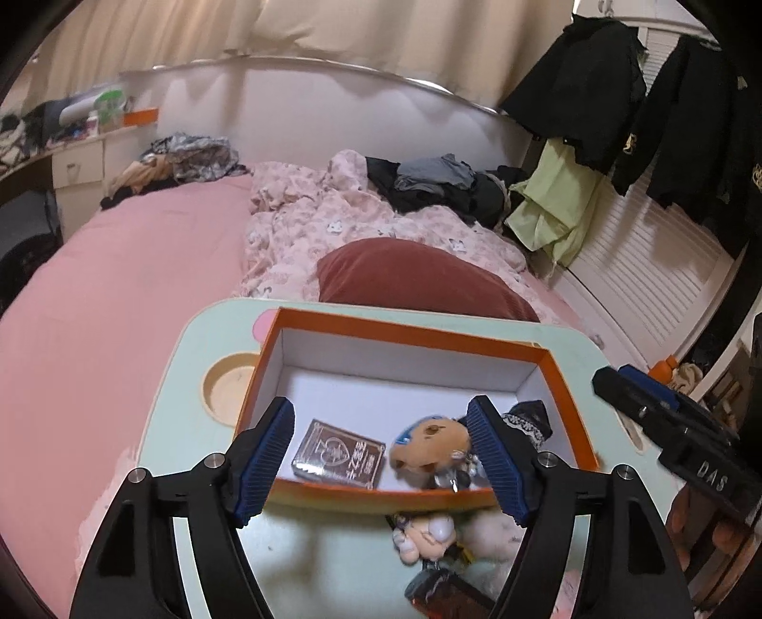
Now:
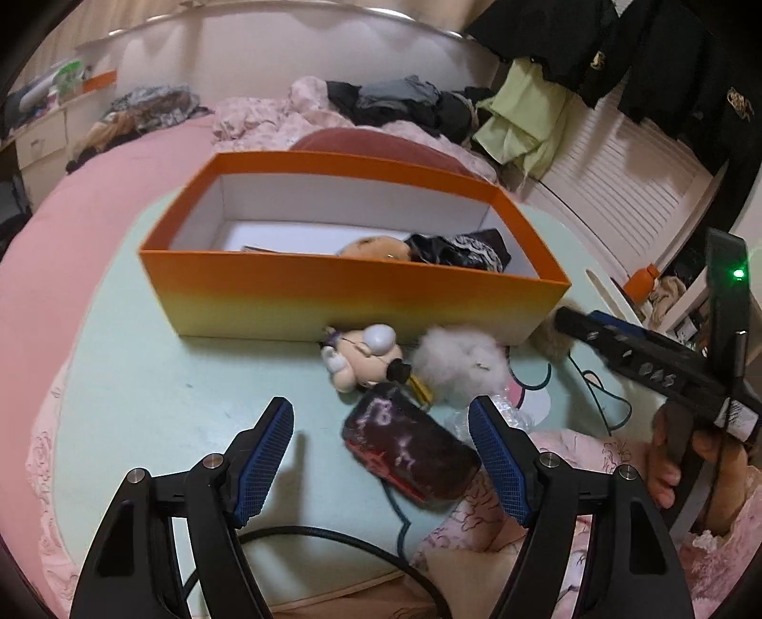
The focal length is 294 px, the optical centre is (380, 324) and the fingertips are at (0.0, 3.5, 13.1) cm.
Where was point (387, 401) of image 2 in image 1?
[446, 580]
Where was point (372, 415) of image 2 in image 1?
[435, 591]
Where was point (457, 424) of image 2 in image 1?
[491, 581]
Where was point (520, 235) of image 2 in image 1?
[561, 403]
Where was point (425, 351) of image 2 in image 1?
[475, 532]
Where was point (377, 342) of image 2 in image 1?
[440, 534]
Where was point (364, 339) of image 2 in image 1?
[430, 530]
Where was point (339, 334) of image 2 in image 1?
[408, 521]
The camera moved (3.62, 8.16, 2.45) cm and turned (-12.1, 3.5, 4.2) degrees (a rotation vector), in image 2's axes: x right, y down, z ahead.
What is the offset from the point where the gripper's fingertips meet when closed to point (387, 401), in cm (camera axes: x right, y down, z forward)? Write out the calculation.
In image 1: (446, 580)
Lens distortion: too large to triangulate
Depth by eye ≈ 11.8 cm
Right of the camera = (x - centre x) · depth / focal length = (387 - 380) · 11.8 / 294 = 0.3 cm
Down from the camera = (y - centre y) · depth / focal length = (401 - 324) · 11.8 / 294 = 3.1 cm
From the fingertips = (right, down, depth) - fingertips = (0.3, 3.1, 11.8) - (0.0, 3.5, 13.1) = (0.3, -0.4, -1.3) cm
Would closing now pinch that exact spot? yes
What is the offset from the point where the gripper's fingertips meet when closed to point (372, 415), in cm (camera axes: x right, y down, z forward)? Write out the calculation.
In image 1: (435, 591)
Lens distortion: too large to triangulate
Depth by eye ≈ 11.5 cm
Right of the camera = (x - centre x) · depth / focal length = (372 - 380) · 11.5 / 294 = -0.3 cm
Down from the camera = (y - centre y) · depth / focal length = (415 - 324) · 11.5 / 294 = 3.6 cm
From the fingertips = (right, down, depth) - fingertips = (-0.3, 3.6, 11.5) - (0.0, 3.5, 13.1) = (-0.3, 0.1, -1.6) cm
Would closing now pinch that exact spot? yes
